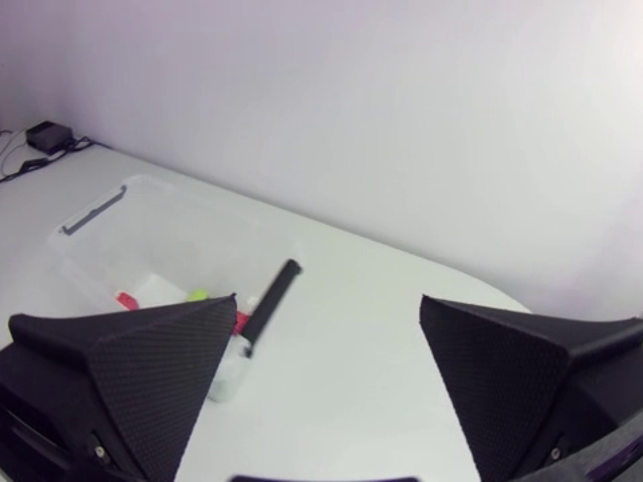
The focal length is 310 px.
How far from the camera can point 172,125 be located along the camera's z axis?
66.0cm

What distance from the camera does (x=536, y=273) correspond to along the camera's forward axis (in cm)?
60.4

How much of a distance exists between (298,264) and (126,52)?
2.472ft

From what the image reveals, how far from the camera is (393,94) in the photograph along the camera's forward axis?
1.608 ft

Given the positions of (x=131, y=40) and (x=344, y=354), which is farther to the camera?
(x=131, y=40)

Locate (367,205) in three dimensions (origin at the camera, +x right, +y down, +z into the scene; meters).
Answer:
(0.098, -0.075, 0.640)

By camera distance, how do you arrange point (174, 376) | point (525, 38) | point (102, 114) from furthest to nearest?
1. point (102, 114)
2. point (525, 38)
3. point (174, 376)

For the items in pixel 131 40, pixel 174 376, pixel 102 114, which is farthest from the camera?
pixel 102 114

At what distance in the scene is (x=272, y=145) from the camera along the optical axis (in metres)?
0.620

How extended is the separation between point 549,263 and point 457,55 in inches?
20.24

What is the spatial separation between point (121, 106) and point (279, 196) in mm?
549

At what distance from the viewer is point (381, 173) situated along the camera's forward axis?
1.928ft

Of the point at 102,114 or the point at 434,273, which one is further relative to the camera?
the point at 102,114

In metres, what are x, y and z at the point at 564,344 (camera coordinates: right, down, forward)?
(0.043, 0.019, 0.039)

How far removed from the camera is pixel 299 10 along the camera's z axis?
1.428 feet

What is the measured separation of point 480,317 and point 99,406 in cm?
8.6

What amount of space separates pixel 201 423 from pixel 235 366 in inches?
6.96

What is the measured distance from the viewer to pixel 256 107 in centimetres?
57.8

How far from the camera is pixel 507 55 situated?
1.241ft

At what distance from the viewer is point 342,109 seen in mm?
534

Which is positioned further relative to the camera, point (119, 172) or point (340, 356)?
point (119, 172)

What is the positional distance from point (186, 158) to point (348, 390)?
2.123ft

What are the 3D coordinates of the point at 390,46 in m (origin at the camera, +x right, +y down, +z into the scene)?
(0.117, -0.335, 0.438)
